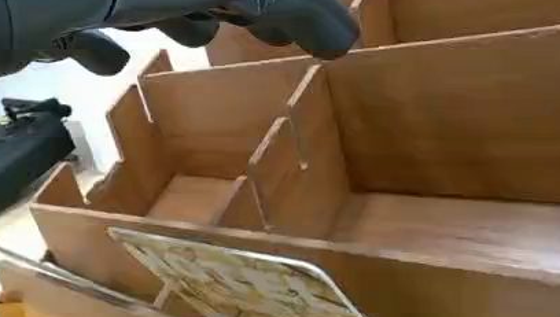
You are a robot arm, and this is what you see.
Q1. Tell me if the wooden organizer at (489, 114) is beyond 4 inches from the camera. (yes/no)
A1. Yes

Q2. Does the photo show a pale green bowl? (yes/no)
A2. No

